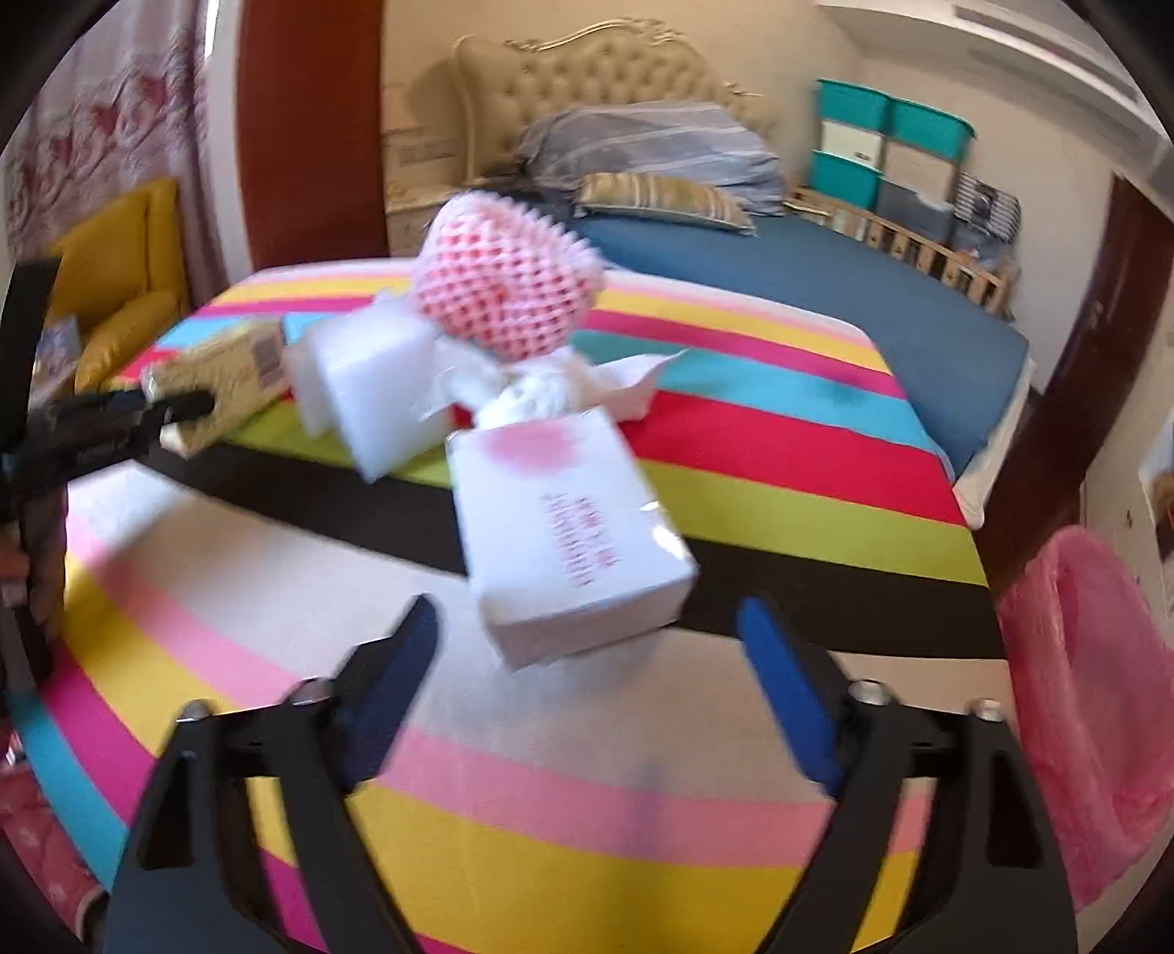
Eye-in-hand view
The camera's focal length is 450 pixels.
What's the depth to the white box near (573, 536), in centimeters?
Approximately 13.6 cm
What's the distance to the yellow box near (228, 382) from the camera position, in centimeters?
Approximately 19.7 cm
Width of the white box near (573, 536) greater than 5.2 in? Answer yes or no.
No
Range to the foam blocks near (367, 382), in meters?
Approximately 0.168 m
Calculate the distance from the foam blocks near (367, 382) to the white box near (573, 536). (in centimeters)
Approximately 10.9 cm
